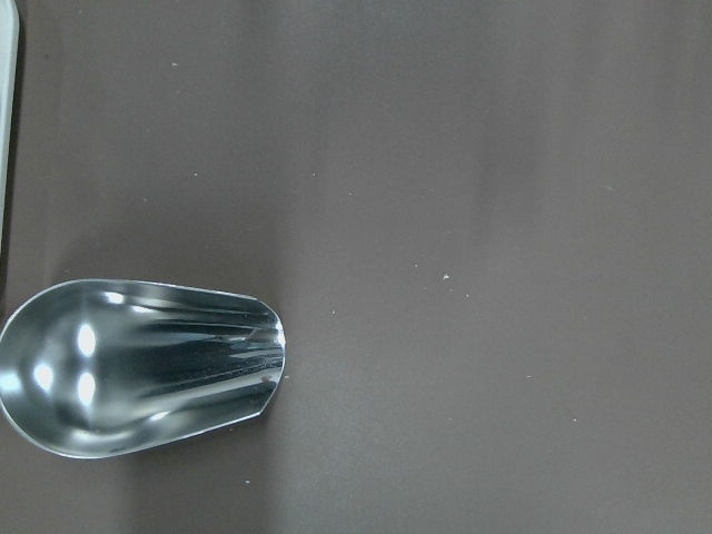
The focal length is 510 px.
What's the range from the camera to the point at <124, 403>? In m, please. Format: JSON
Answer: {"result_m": 0.292}
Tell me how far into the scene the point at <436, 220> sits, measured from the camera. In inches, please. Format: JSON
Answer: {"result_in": 12.1}
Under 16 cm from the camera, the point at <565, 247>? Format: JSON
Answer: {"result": false}
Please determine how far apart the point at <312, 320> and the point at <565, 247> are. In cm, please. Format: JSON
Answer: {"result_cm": 15.9}
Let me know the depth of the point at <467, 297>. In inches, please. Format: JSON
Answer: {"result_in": 12.3}
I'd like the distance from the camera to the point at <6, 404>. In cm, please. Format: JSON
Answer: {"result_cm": 26.7}
